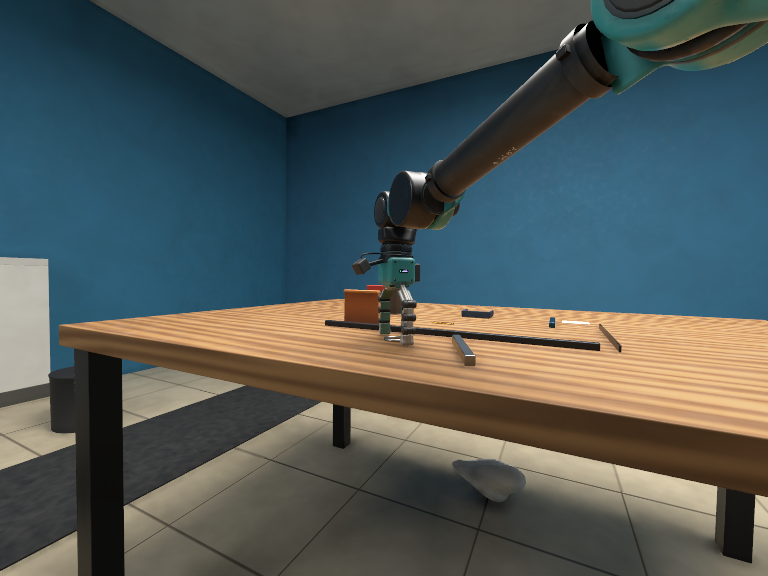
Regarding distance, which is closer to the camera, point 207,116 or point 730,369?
point 730,369

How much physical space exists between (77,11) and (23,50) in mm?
576

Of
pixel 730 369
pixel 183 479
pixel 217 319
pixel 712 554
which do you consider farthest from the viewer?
pixel 183 479

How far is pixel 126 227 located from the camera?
305.7 cm

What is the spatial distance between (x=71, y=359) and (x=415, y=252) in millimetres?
3263

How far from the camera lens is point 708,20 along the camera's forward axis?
0.219 m

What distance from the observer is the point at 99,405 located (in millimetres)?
825

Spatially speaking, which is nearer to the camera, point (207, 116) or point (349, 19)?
point (349, 19)

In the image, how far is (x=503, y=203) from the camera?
3544mm

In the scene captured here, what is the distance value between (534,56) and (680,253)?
2284 millimetres

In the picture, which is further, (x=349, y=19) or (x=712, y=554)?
(x=349, y=19)

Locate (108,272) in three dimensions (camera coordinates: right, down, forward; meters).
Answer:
(-2.357, -0.133, 2.943)

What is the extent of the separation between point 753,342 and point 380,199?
2.738 feet

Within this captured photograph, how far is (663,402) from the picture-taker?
36.1 cm

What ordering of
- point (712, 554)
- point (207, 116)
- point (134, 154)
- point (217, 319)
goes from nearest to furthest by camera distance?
point (217, 319) < point (712, 554) < point (134, 154) < point (207, 116)

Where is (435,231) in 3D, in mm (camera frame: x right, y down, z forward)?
(580, -637, 3876)

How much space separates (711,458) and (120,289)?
3775 mm

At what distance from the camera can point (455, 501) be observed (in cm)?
139.4

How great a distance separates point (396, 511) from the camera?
4.365ft

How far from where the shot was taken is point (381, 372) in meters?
0.460

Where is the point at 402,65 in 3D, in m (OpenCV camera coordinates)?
(0.192, -2.313, 3.576)

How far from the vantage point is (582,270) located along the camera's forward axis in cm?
324.3

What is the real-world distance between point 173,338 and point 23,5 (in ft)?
11.397
